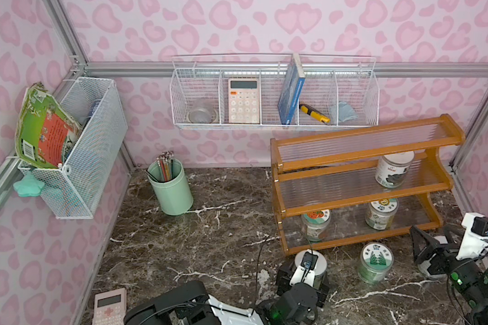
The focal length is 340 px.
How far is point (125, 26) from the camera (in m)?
0.90
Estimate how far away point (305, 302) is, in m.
0.66
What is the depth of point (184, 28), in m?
0.90
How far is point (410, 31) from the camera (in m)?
0.92
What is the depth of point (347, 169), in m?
0.98
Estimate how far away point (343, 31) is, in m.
0.92
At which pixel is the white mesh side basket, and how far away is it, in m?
(73, 189), 0.742 m
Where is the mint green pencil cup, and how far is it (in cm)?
(174, 197), 103.5 cm
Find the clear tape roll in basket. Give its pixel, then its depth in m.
(204, 114), 0.960 m
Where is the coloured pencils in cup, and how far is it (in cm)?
(165, 161), 100.2 cm
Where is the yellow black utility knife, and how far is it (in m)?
(312, 112), 0.970 m
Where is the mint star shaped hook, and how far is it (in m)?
(27, 186), 0.636 m
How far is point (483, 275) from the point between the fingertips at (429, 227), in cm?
17.4
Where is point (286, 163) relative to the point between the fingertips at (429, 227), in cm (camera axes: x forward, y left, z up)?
6.9, 31.5, 14.8
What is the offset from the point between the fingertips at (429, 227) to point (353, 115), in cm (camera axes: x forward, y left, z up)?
26.3, 10.7, 30.8
